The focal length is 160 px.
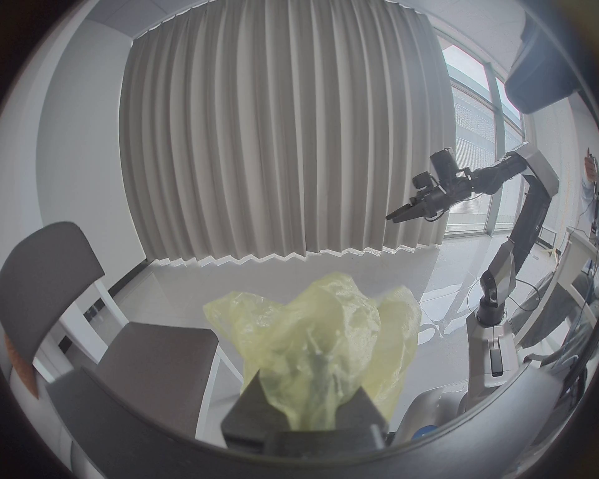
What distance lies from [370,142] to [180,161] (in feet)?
5.387

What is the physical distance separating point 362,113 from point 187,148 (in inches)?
59.89

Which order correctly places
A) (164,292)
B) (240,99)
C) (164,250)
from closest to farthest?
(240,99)
(164,292)
(164,250)

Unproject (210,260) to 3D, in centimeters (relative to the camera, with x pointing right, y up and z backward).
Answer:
(-94.1, -20.8, -156.1)

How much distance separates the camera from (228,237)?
4.803 feet

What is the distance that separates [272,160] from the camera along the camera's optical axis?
118.3cm

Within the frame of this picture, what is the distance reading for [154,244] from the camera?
1.445 metres

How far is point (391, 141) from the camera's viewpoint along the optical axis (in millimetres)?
1097

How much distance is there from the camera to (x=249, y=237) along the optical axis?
1472 mm

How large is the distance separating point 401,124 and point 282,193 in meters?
1.206

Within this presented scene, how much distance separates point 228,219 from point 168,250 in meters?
0.871

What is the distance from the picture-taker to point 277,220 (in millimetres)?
1396

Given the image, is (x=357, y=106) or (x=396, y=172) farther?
(x=396, y=172)

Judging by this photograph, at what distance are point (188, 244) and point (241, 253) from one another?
603 millimetres

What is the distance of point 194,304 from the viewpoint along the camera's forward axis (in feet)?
3.293

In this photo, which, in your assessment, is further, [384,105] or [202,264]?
[202,264]

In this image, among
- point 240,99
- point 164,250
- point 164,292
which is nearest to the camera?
point 240,99

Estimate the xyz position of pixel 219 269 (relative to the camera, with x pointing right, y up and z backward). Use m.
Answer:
(-0.763, -0.271, -1.430)

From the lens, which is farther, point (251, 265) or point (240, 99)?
point (251, 265)

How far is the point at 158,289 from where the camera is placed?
1129mm

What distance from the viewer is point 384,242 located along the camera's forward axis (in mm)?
1532

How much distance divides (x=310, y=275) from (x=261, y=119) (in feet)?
4.337

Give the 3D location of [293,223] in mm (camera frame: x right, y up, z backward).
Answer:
(-58, 154, -1426)
